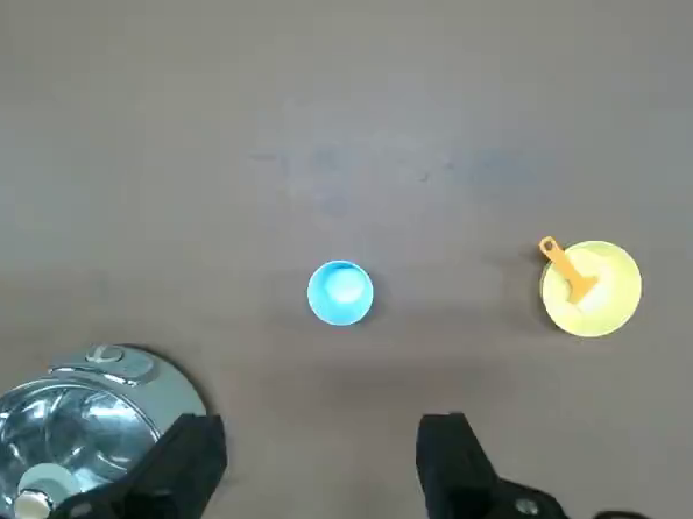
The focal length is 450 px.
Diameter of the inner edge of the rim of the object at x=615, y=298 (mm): 107
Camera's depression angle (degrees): 84
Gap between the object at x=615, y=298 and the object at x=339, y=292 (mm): 208
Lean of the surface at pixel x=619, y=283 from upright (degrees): 22
